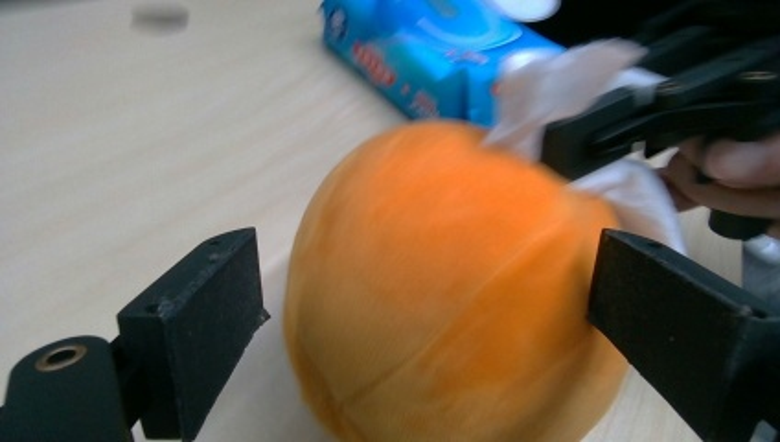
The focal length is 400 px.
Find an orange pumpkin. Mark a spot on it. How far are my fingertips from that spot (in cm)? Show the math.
Where the fingertips would meet: at (426, 244), depth ≈ 11.2 cm
Orange pumpkin: at (442, 284), depth ≈ 9.9 cm
Forward = object depth - fingertip depth = 9.9 - 11.2 = -1.3 cm
Right of the fingertips ≈ 0.3 cm
Down from the fingertips ≈ 0.9 cm
Total distance = √(forward² + right² + down²) = √((-1.3)² + 0.3² + 0.9²) = 1.6 cm
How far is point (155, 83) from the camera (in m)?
0.299
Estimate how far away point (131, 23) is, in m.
0.361
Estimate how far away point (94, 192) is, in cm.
21.8
